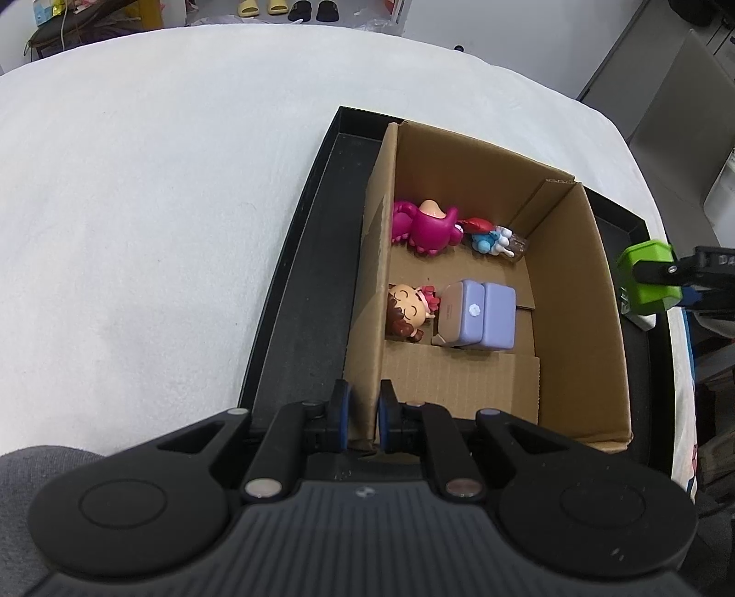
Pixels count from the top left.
Locate a pink toy with one point. (Use "can't see it" if it's out of view.) (424, 227)
Could you check which is nearer to the camera, the spot at pixel (510, 442) or the spot at pixel (87, 305)? spot at pixel (510, 442)
Locate the purple case with one point. (Use "can't see it" if it's out of view.) (477, 316)
What's the distance to the spot at pixel (276, 152) from the camera position, in inches? Digits only. 11.6
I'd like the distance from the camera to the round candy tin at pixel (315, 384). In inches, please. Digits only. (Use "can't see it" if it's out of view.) can't see it
Find the cardboard box. Give the pixel, then the depth in inches. (Use "can't see it" if it's out of view.) (574, 284), 8.5 in
